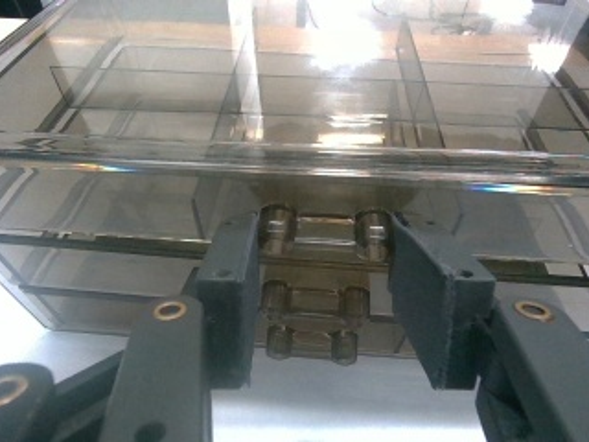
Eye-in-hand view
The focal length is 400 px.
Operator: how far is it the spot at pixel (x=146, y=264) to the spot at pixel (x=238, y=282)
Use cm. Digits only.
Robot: 5.3
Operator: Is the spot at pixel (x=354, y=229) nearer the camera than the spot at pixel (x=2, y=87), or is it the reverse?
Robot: spot at pixel (x=354, y=229)
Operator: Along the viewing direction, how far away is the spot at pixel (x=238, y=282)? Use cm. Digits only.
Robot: 7.1
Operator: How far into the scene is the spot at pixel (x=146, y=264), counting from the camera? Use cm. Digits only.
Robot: 11.3
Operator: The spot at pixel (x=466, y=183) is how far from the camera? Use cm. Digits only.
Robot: 8.2
